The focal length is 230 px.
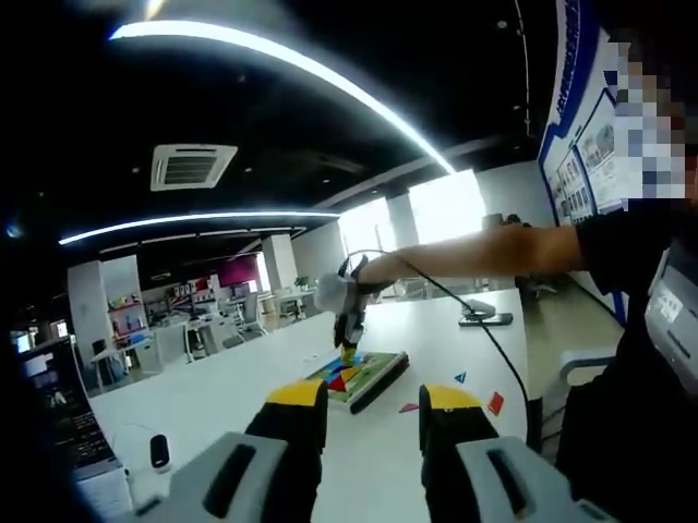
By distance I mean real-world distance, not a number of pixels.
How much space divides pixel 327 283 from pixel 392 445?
0.28m

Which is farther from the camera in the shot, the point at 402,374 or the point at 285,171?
the point at 285,171

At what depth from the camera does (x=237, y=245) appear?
5546 millimetres

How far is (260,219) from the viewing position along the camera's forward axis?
4.66 metres

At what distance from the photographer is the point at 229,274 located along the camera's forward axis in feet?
9.47

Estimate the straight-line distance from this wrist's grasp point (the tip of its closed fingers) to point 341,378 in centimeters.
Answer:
36.9

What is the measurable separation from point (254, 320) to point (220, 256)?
13.701 feet

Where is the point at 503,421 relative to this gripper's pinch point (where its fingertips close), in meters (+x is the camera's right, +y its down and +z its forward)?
(0.188, 0.144, 0.104)

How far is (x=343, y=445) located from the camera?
26.9 centimetres

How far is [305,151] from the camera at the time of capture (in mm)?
2666

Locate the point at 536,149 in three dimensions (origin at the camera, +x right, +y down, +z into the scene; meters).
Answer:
(3.275, -2.477, 3.036)

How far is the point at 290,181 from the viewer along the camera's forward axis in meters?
3.37

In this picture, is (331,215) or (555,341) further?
(331,215)

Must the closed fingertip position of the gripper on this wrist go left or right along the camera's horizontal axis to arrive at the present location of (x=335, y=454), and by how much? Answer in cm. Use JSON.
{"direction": "left", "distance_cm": 4.1}

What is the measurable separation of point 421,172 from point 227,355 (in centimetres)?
428.8

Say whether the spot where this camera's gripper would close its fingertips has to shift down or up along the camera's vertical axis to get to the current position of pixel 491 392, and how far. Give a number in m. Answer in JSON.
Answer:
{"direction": "down", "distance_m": 0.136}

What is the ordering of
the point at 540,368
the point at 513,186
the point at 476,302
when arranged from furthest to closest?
the point at 513,186 → the point at 540,368 → the point at 476,302

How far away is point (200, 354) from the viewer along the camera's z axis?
2.63m

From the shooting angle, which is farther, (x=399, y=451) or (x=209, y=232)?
(x=209, y=232)

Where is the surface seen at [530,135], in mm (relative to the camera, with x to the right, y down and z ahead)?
(2908, -2525, 2721)

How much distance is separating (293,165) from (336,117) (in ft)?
3.52

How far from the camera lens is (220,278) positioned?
2.81m

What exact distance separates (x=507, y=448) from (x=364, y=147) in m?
3.52

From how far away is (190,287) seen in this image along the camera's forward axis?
182.95 inches

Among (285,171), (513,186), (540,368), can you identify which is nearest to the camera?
(540,368)

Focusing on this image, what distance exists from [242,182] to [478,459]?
3.61m

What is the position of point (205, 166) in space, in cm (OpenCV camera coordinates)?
(-171.1, -118.8, 179.3)
